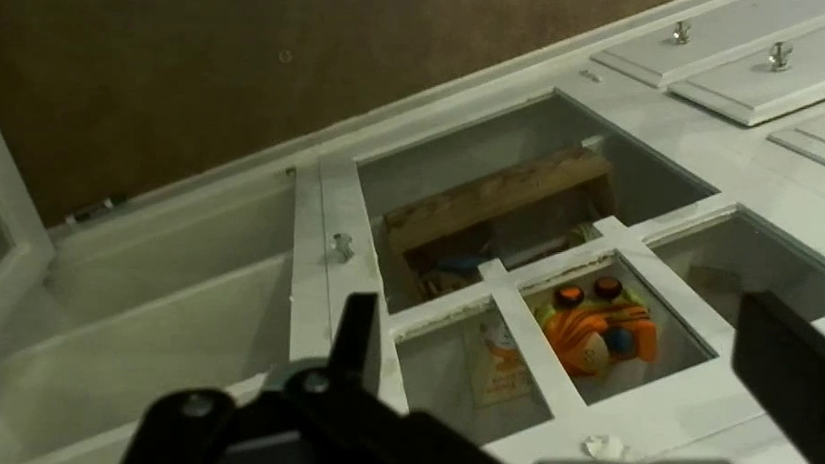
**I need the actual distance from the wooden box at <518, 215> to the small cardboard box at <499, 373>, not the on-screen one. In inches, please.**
Somewhere around 11.0 inches.

